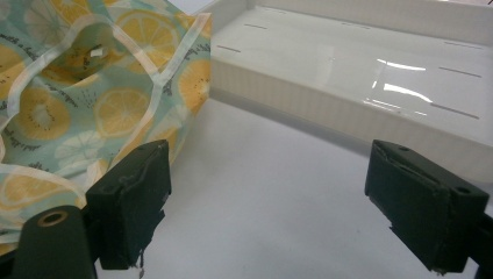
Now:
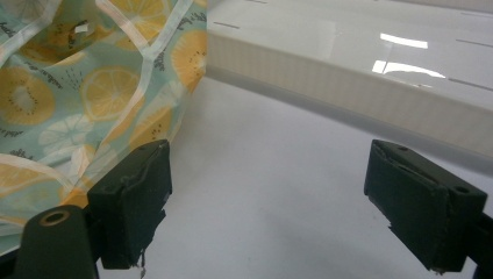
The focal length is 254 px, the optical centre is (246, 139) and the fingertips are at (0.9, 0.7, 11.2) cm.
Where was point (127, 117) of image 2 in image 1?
[137, 136]
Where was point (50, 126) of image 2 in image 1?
[65, 141]
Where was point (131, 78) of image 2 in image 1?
[140, 98]
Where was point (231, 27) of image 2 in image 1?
[233, 50]
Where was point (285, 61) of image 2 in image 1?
[281, 86]
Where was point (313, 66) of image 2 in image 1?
[307, 92]
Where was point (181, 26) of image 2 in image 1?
[188, 56]
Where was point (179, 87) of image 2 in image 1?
[184, 110]
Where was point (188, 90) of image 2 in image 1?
[192, 113]
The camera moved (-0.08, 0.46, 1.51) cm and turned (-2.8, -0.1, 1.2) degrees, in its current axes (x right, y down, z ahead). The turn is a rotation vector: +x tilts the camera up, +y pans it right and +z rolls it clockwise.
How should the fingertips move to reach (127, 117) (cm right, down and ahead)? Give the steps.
Same point in image 1: (137, 136)
Lens distortion: small, but the parallax is too slight for a reliable depth
Depth by eye: about 13.3 cm
Right of the camera = (x - centre x) * depth / focal length = (127 - 246) * 13.3 / 254 = -6.2 cm
Down from the camera = (y - centre y) * depth / focal length = (117 - 139) * 13.3 / 254 = -1.2 cm
From the fingertips = (right, down, depth) - fingertips = (-6.2, -1.2, 13.3) - (0.9, 0.7, 11.2) = (-7.1, -1.9, 2.1) cm
Between the fingers? no
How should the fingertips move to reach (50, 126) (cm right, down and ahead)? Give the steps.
Same point in image 1: (65, 141)
Lens distortion: small
Corrected for the turn = (65, 141) rotated by (2.8, 0.1, -1.2) degrees = (66, 132)
Disparity in x = 66 - 50 = 16 px
Pixels from centre = 66 - 246 = -180 px
Depth = (focal length * move right - pixels from centre * move ahead) / disparity = (254 * (-0.08) - (-180) * 1.51) / 16 = (-20.32 - (-271.8)) / 16 = 251.48 / 16 = 15.7 cm
Right of the camera = (x - centre x) * depth / focal length = (50 - 246) * 15.7 / 254 = -12.1 cm
Down from the camera = (y - centre y) * depth / focal length = (126 - 139) * 15.7 / 254 = -0.8 cm
From the fingertips = (right, down, depth) - fingertips = (-12.1, -0.8, 15.7) - (0.9, 0.7, 11.2) = (-13.0, -1.5, 4.5) cm
Between the fingers? no
